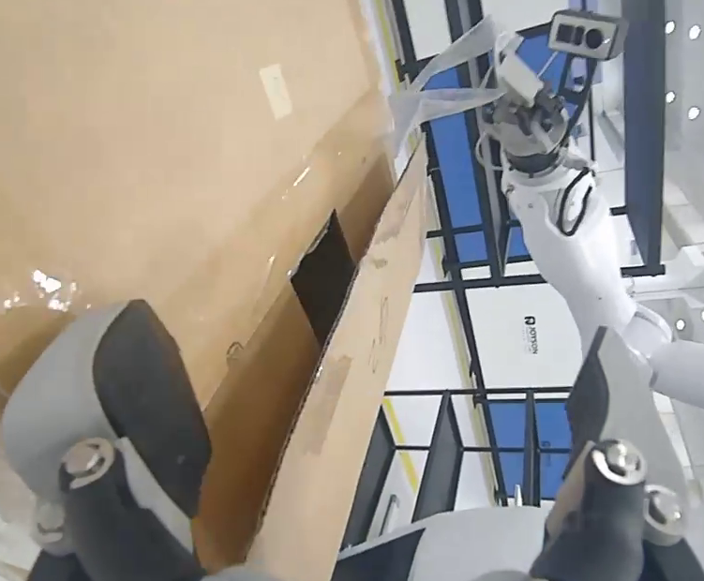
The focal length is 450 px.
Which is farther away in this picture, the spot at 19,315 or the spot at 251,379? spot at 251,379
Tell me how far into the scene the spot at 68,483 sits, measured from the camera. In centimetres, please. 7
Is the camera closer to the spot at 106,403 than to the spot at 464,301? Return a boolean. True
